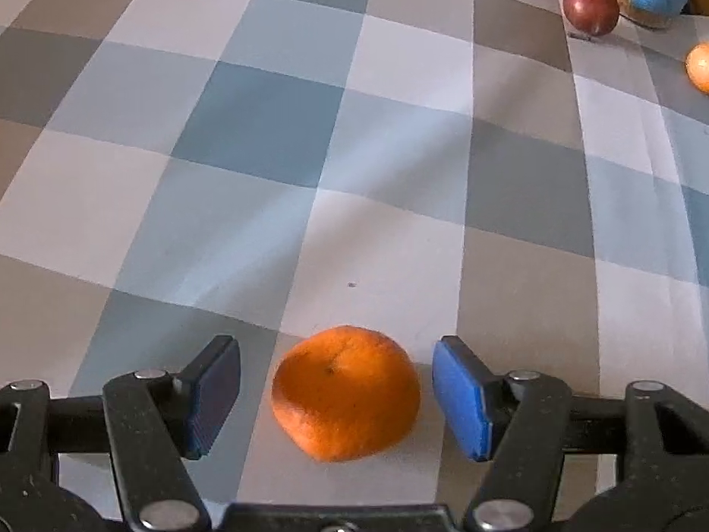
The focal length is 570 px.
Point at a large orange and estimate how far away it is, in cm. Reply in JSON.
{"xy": [344, 391], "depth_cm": 15.5}
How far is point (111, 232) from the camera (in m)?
0.207
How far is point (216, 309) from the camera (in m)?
0.196
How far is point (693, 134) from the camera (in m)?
0.300
